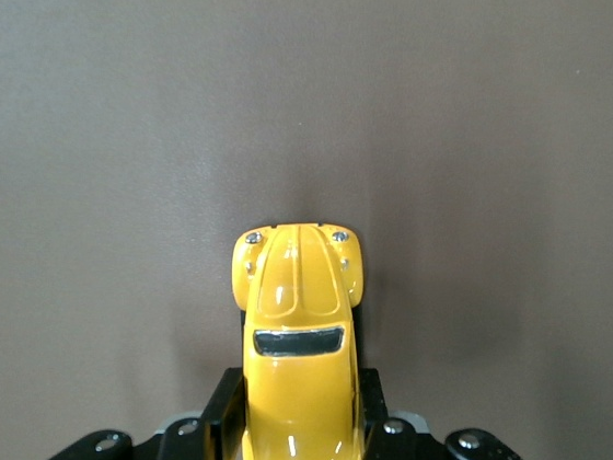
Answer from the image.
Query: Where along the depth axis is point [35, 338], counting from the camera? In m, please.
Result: Roughly 0.172 meters.
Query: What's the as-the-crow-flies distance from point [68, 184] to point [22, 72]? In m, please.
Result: Roughly 0.046 meters.
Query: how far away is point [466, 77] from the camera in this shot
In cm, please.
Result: Roughly 16.7 centimeters.
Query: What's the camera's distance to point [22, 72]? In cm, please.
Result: Roughly 16.7 centimeters.
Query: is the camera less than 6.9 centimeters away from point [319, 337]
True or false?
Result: False.
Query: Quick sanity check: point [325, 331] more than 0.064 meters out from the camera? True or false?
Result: True.
